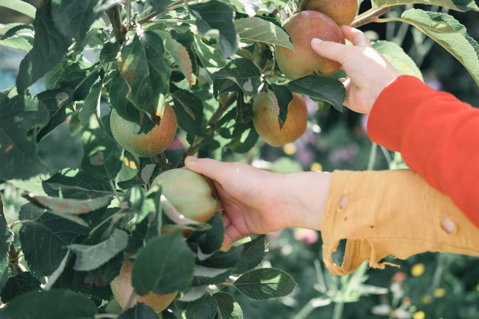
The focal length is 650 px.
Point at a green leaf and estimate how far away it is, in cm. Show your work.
Position in the image: (145, 72)
Opposite edges: (139, 29), (155, 122)
Size in the image = sqrt((155 - 139)**2 + (122 - 29)**2) = 94 px
True size ~ 9.1 cm
Depth = focal length * true size / size in the image = 650 * 9.1 / 94 = 62.9 cm
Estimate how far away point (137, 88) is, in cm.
62.2
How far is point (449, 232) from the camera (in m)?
0.666
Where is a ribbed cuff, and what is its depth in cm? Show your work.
Position in the image: (395, 111)
Opposite edges: (377, 143), (414, 77)
Size in the image = sqrt((414 - 377)**2 + (143 - 77)**2) = 76 px
True size ~ 8.4 cm
Depth = focal length * true size / size in the image = 650 * 8.4 / 76 = 71.8 cm
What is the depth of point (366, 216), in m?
0.676
